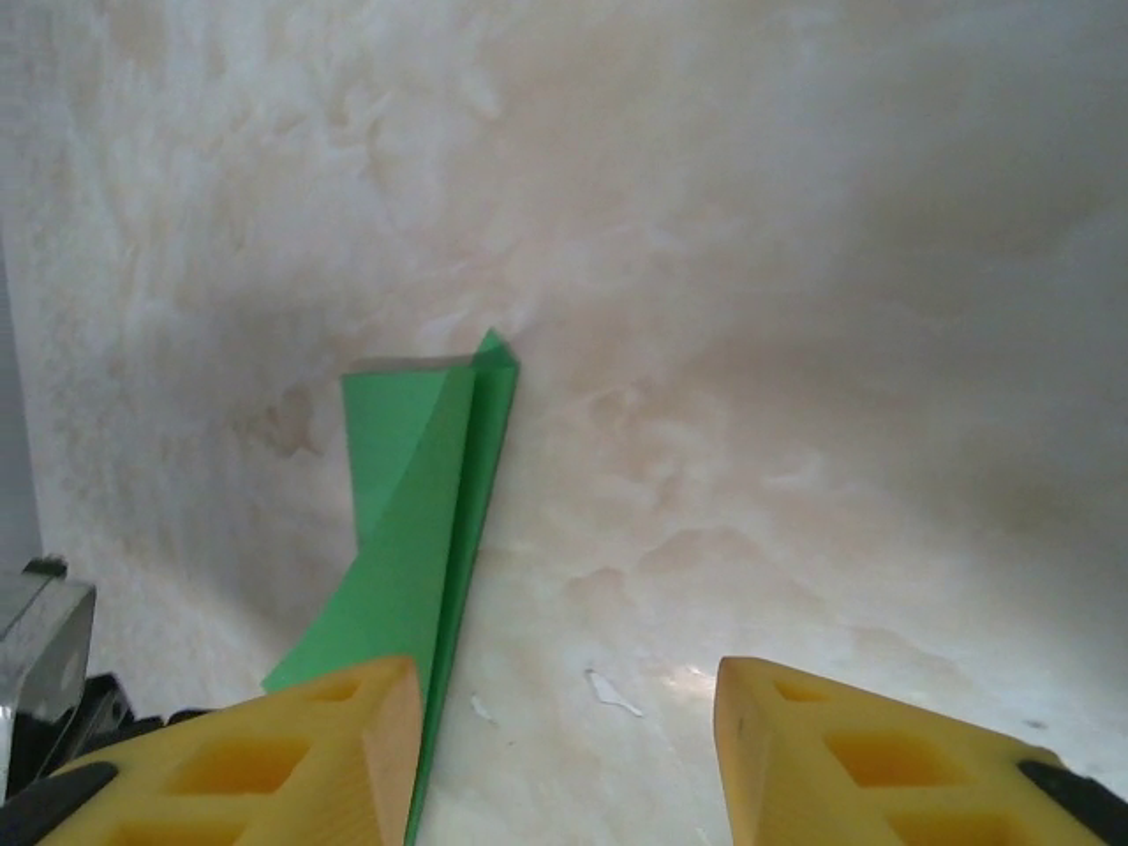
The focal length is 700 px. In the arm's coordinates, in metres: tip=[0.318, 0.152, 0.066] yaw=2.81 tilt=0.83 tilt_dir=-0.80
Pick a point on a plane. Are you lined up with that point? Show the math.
Plane: at (423, 512)
Spot straight below the gripper: (768, 590)
Gap right in the picture ≈ -0.088 m
Gap up in the picture ≈ 0.005 m
Picture right, in the arm's axes = (cos(yaw), sin(yaw)) = (cos(2.81), sin(2.81)) = (-0.946, 0.326)
Picture up, in the arm's axes = (-sin(yaw), cos(yaw)) = (-0.326, -0.946)
Move = gap right × picture right + gap up × picture up = -0.088 × (-0.946, 0.326) + 0.005 × (-0.326, -0.946) = (0.082, -0.033) m
Target = tip + move = (0.318, 0.152) + (0.082, -0.033) = (0.400, 0.119) m
Distance to move = √(0.082² + (-0.033)²) = 0.088 m
Lined up (within 0.02 m)? 0.088 ≥ 0.02, so no
